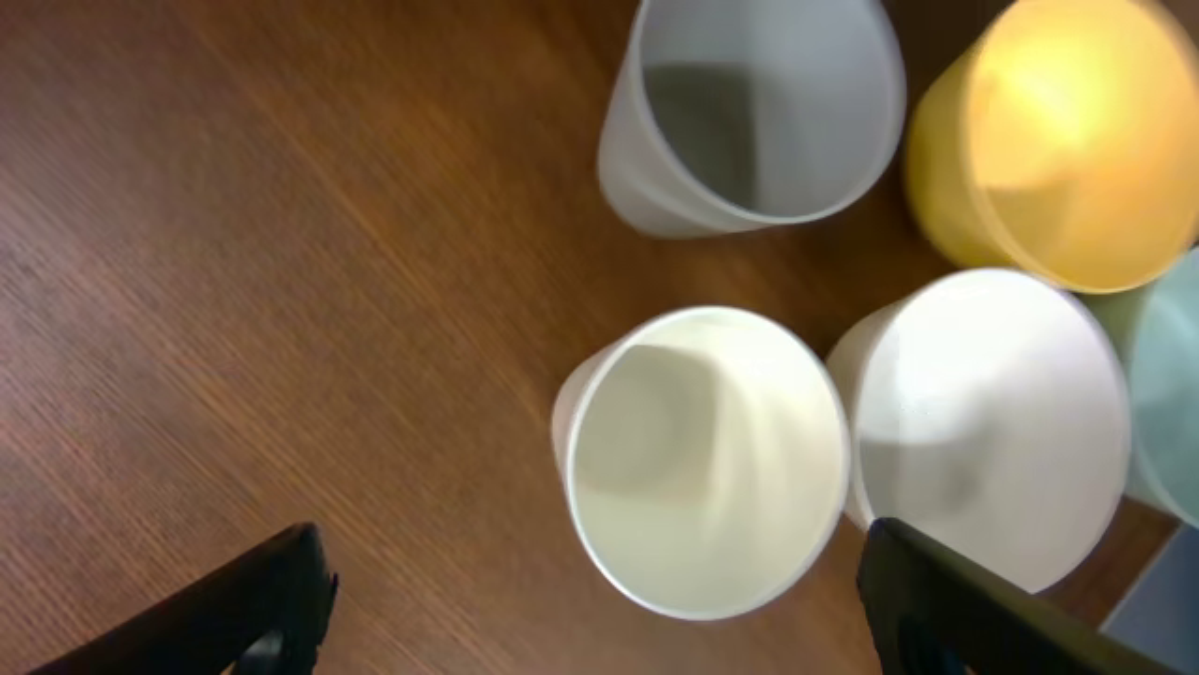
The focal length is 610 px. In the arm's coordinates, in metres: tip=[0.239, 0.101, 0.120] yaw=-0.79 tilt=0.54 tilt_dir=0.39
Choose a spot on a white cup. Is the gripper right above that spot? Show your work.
White cup: at (701, 437)
Spot straight below the gripper: (518, 445)
Error right in the image: about 0.065 m
Error up in the image: about 0.003 m
Image right, in the arm's axes = (cos(yaw), sin(yaw)) = (cos(-0.79), sin(-0.79)) = (0.704, -0.710)
Image up, in the arm's axes = (-sin(yaw), cos(yaw)) = (0.710, 0.704)
Move = error right * image right + error up * image up = 0.065 * (0.704, -0.710) + 0.003 * (0.710, 0.704) = (0.048, -0.044) m
Goal = tip + move = (0.239, 0.101) + (0.048, -0.044) = (0.287, 0.057) m
Length of the move = sqrt(0.048^2 + (-0.044)^2) = 0.065 m
Lined up (within 0.02 m)? 0.065 >= 0.02, so no
